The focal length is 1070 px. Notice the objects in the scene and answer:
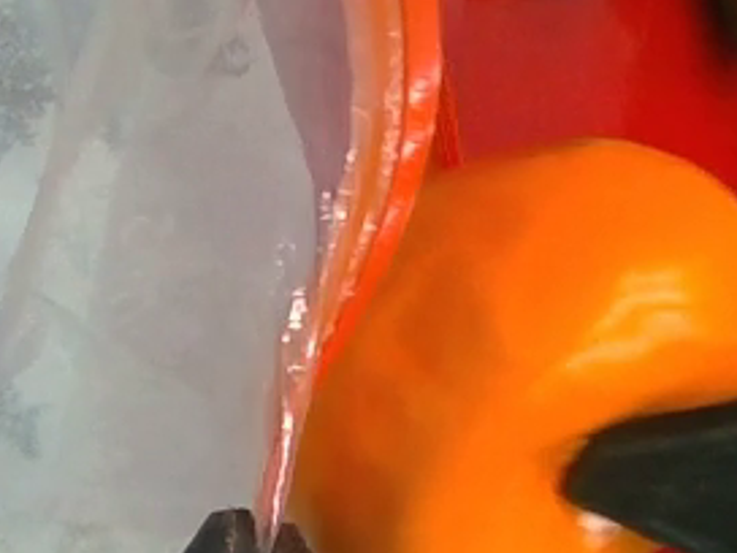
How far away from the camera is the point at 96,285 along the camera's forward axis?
0.985 ft

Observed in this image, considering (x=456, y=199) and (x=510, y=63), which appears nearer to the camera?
(x=456, y=199)

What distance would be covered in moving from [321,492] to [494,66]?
266 millimetres

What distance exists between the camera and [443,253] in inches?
5.93

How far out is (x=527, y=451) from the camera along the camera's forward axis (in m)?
0.148

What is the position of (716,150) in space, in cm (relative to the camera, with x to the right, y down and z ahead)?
(15.1, -5.3, 49.0)

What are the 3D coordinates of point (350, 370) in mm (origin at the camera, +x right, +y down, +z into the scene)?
(-3, 13, 152)

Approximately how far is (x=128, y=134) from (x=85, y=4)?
0.036 meters

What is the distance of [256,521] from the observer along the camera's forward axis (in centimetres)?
13.2

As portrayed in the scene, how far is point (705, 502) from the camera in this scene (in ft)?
0.518

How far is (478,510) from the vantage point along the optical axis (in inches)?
5.81

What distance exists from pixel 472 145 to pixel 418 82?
0.840ft

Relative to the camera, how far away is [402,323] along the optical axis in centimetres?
15.0

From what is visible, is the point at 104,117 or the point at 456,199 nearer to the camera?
the point at 456,199

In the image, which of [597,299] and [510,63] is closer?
[597,299]

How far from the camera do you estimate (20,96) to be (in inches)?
11.10

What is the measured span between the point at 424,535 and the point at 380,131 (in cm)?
5.5

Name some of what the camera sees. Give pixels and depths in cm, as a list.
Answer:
- zipper [383,82]: 13.6 cm
